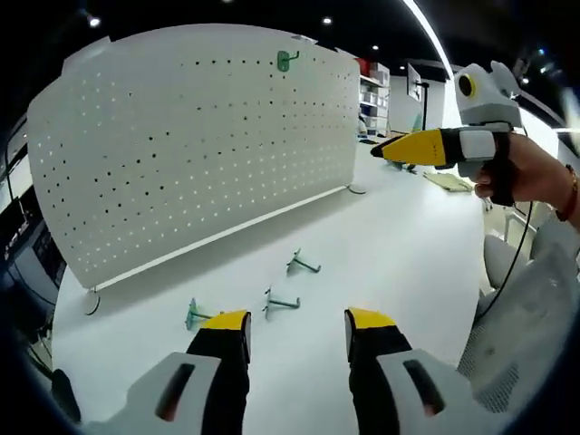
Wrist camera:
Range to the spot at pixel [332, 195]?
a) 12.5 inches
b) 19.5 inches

b

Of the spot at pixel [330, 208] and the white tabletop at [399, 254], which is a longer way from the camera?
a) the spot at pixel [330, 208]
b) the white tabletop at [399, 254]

a

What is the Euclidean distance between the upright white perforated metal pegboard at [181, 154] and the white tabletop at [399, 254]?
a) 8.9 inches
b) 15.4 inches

b

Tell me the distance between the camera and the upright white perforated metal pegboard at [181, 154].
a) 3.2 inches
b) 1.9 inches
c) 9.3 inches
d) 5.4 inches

c

